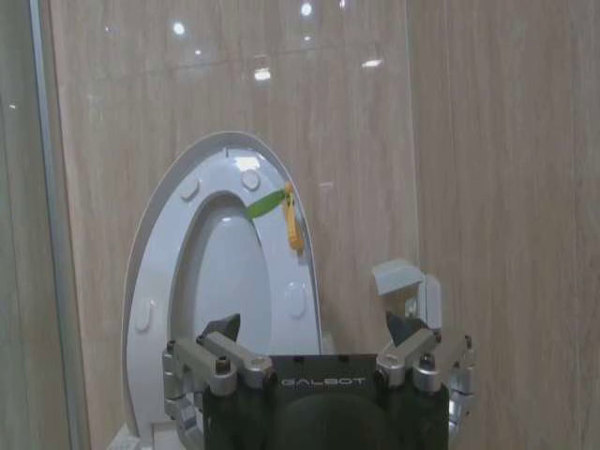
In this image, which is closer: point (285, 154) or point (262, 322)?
Point (262, 322).
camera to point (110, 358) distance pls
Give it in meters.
About 0.916 m.
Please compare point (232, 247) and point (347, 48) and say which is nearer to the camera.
Point (232, 247).
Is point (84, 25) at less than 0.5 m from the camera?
No.
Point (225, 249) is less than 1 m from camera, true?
Yes.
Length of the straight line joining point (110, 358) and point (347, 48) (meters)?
About 0.998 m.
